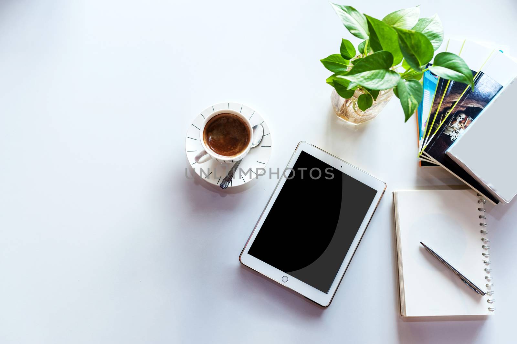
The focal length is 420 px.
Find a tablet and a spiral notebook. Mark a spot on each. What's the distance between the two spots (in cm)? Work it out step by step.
Tablet: pixel (313, 224), depth ~ 73.4 cm
Spiral notebook: pixel (449, 242), depth ~ 73.9 cm
Difference in the image plane ~ 24.4 cm
Depth difference = 73.9 - 73.4 = 0.5 cm
Distance = sqrt(difference in the image plane**2 + depth difference**2) = sqrt(24.4**2 + 0.5**2) = 24.4 cm
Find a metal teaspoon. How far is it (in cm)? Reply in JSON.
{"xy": [236, 166], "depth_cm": 71.5}
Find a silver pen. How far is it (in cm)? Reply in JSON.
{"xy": [455, 271], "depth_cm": 72.5}
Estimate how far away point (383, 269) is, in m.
0.746
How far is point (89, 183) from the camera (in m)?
0.748
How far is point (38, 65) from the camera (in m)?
0.762
